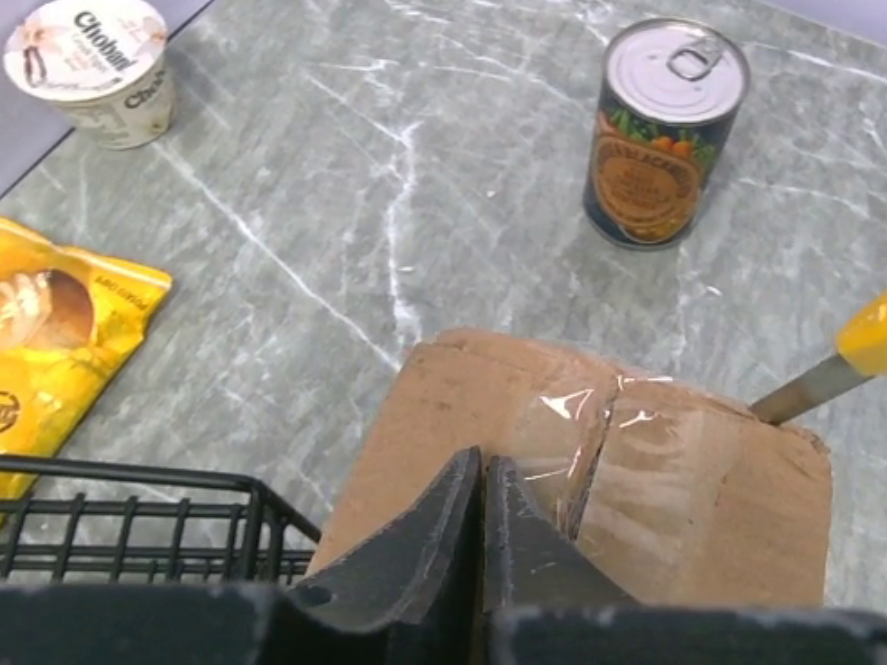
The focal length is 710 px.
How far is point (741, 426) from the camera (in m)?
0.157
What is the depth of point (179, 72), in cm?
49.6
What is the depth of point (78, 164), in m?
0.461
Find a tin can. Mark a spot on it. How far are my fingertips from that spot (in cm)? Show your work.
Where the fingertips would meet: at (483, 470), depth ≈ 14.9 cm
Tin can: at (662, 130), depth ≈ 34.7 cm
Ahead = object depth - fingertip depth = 34.7 - 14.9 = 19.8 cm
Right of the fingertips ≈ 8.0 cm
Down from the fingertips ≈ -14.4 cm
Straight-line distance = √(ahead² + right² + down²) = √(19.8² + 8.0² + (-14.4)²) = 25.8 cm
